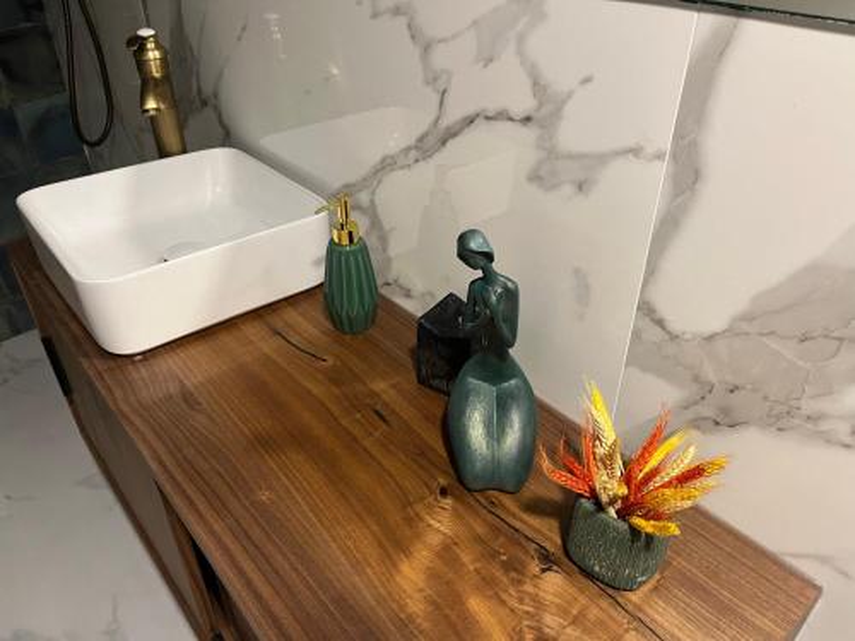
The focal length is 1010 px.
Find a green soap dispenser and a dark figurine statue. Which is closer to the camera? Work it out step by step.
Green soap dispenser: pixel (347, 272), depth ≈ 132.7 cm
Dark figurine statue: pixel (489, 383), depth ≈ 110.5 cm
Depths: 110.5 < 132.7
Closer to the camera: dark figurine statue
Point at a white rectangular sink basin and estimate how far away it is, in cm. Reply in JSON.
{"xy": [175, 245], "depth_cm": 151.7}
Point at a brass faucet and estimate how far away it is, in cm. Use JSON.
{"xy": [158, 91], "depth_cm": 160.7}
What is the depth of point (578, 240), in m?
1.133
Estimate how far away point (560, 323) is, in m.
1.190
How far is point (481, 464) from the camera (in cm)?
112.2
